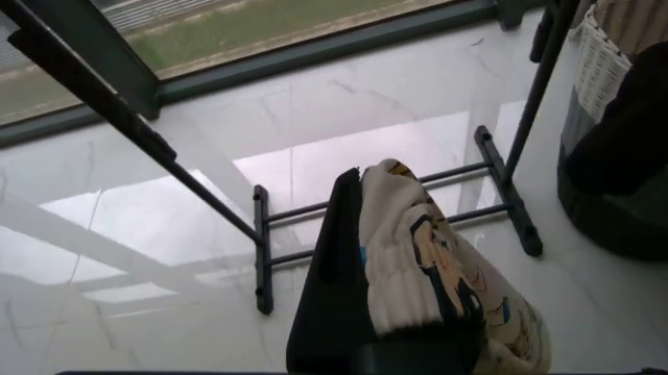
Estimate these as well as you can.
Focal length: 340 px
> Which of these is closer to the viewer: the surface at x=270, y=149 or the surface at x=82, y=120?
the surface at x=270, y=149
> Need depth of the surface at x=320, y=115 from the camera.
1.24m
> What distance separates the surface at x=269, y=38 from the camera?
1.34m
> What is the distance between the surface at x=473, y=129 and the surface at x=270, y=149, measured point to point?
0.68m
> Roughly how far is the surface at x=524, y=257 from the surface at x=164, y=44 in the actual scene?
1.44m
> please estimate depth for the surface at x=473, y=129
1.06m
